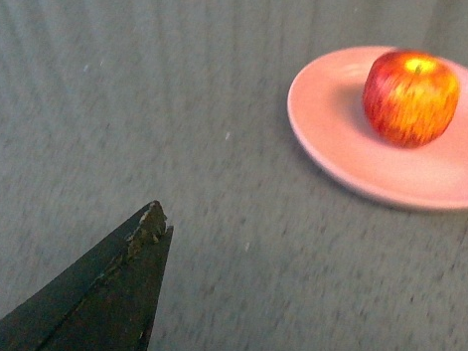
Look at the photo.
Query: Should the jaws be shifted right to match up with the apple near (411, 96)?
Result: yes
Query: How far forward, along the gripper's axis, is the apple near (411, 96) from the tips of the jaws? In cm, please.
Result: 17.0
